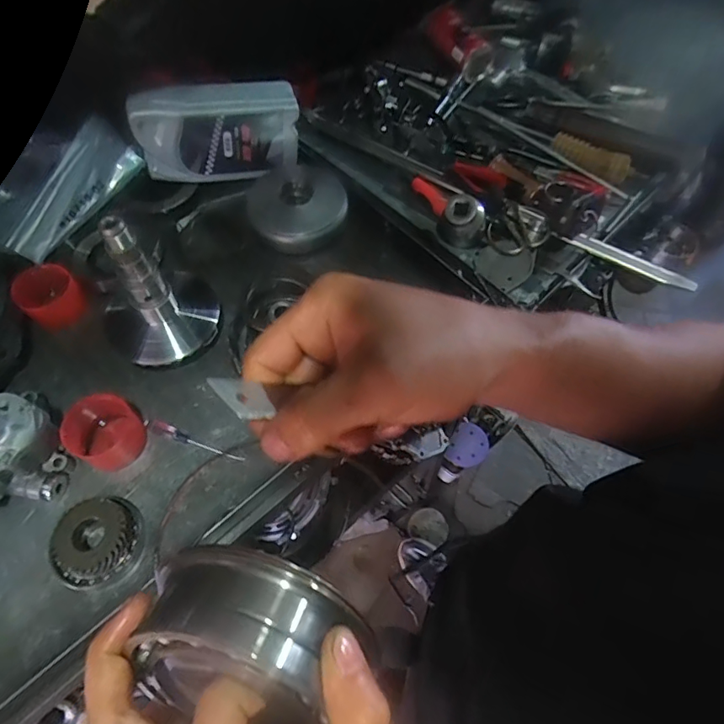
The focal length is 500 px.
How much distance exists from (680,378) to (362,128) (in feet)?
2.484

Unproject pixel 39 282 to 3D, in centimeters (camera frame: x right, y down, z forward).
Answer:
(-37.7, -9.3, 58.3)

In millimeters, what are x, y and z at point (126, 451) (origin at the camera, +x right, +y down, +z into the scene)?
(-247, 94, 524)

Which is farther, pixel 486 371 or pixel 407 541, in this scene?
pixel 407 541

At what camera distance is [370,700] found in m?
0.183

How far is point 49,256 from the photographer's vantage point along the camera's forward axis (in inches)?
24.46

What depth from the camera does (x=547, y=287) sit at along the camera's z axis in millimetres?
700

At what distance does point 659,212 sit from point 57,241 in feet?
3.916

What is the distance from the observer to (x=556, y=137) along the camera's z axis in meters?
0.786

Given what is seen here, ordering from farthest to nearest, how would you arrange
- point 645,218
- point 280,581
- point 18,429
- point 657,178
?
point 645,218 → point 657,178 → point 18,429 → point 280,581

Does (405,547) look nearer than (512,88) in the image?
No

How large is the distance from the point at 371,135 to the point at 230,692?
2.867ft

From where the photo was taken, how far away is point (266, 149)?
704 mm

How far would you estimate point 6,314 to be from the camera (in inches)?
22.56

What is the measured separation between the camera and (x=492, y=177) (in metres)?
0.754

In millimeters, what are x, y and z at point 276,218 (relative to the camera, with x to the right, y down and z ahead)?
(-112, -188, 655)

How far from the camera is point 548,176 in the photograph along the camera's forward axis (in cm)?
77.7

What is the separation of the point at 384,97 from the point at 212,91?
32.6 cm

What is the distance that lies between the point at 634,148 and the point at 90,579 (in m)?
0.917

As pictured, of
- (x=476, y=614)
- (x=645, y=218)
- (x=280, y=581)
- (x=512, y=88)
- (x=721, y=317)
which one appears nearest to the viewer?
(x=280, y=581)

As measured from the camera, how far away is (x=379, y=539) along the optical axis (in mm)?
1276

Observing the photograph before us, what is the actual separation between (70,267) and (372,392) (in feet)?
1.974

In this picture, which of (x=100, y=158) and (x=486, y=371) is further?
(x=100, y=158)
